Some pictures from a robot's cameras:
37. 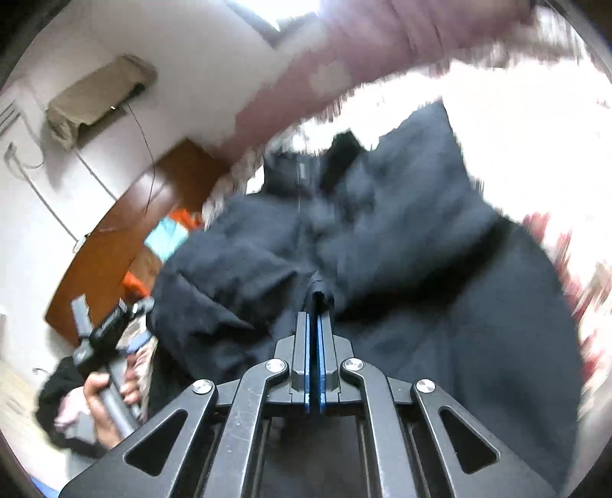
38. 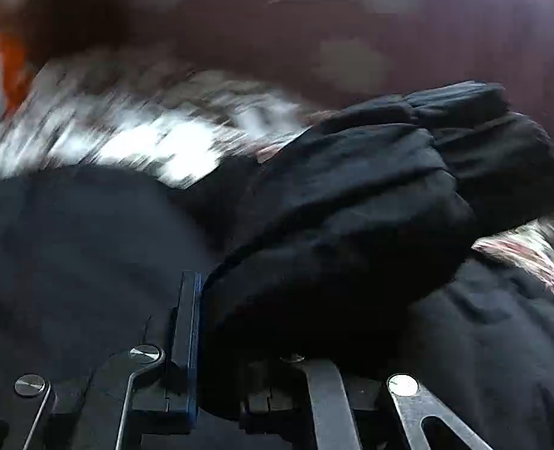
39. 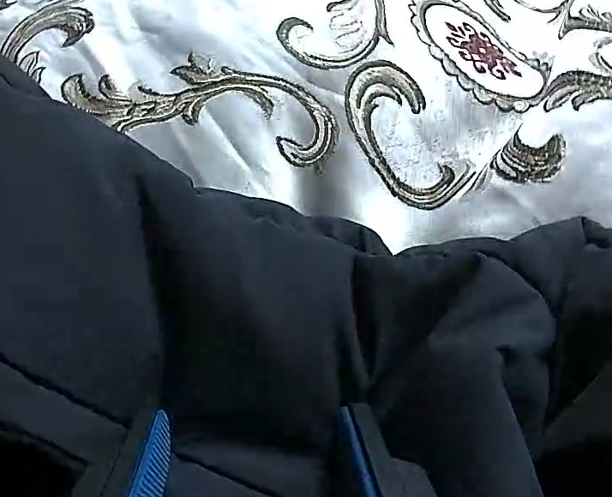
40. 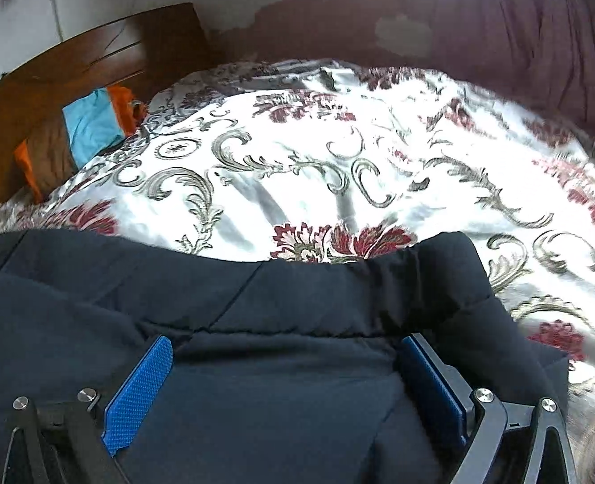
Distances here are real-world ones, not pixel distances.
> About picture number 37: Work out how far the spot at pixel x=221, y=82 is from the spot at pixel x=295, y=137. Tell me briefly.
approx 70.4 cm
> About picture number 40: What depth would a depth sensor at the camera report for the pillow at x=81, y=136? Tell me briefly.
Depth: 63.5 cm.
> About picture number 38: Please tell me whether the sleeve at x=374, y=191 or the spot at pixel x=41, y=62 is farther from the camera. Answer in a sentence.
That would be the spot at pixel x=41, y=62.
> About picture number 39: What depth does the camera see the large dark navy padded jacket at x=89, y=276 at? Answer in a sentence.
The camera is 11.8 cm from the large dark navy padded jacket at x=89, y=276.
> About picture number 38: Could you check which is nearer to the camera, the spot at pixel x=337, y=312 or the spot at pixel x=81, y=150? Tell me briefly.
Closer: the spot at pixel x=337, y=312
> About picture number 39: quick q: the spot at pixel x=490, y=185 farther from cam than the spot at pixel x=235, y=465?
yep
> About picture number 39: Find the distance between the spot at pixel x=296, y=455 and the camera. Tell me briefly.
Roughly 11.1 cm from the viewpoint.
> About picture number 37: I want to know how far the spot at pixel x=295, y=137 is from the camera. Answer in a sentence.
I'd estimate 87.6 cm.
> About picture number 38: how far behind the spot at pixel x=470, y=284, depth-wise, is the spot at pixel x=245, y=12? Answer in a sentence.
My estimate is 77.8 cm.
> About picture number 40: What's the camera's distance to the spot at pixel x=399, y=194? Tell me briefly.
Around 28.2 cm.
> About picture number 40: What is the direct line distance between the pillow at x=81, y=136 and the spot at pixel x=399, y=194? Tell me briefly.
Roughly 92.2 cm.
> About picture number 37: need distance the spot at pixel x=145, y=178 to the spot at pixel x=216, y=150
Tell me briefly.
Around 54.9 cm.
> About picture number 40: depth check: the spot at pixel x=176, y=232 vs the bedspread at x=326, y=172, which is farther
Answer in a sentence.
My answer is the bedspread at x=326, y=172.
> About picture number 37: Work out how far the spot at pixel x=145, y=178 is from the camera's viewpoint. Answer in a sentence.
It's about 107.2 cm away.
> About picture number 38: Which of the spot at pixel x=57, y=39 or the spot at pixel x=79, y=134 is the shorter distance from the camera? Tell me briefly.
The spot at pixel x=79, y=134, by the look of it.
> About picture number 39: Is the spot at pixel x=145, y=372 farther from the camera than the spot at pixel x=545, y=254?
nope
